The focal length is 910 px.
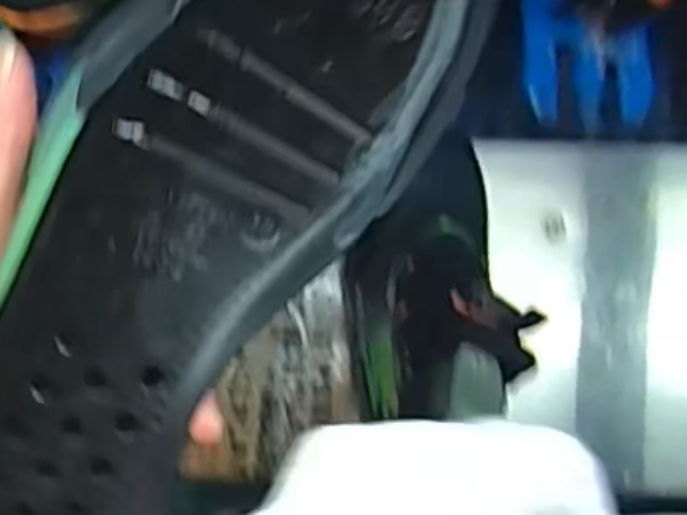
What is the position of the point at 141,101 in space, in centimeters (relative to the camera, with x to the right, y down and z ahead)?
(-6.3, -4.8, 27.5)

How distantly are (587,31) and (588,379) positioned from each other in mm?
630

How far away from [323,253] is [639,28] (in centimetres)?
52.0

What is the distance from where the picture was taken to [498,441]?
0.27m

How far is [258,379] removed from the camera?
0.62 metres

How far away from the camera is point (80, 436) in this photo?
29.2 centimetres

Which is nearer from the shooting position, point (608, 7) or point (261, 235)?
point (261, 235)

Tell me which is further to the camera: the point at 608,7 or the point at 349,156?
the point at 608,7

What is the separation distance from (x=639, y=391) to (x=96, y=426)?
1.11 m

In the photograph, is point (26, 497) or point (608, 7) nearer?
point (26, 497)

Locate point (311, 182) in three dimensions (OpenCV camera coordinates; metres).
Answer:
(-0.012, -0.024, 0.303)

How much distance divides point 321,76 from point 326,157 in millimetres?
26

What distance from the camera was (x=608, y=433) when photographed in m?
1.24

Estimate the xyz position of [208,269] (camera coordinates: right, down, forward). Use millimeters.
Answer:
(-45, 4, 296)

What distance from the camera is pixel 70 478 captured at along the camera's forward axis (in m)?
0.29

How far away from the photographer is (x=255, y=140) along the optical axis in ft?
0.96

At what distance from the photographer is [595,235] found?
4.145ft

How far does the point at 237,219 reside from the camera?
0.978 feet

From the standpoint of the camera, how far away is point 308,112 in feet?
0.97

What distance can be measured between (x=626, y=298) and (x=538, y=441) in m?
1.06

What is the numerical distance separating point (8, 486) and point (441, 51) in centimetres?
19.8
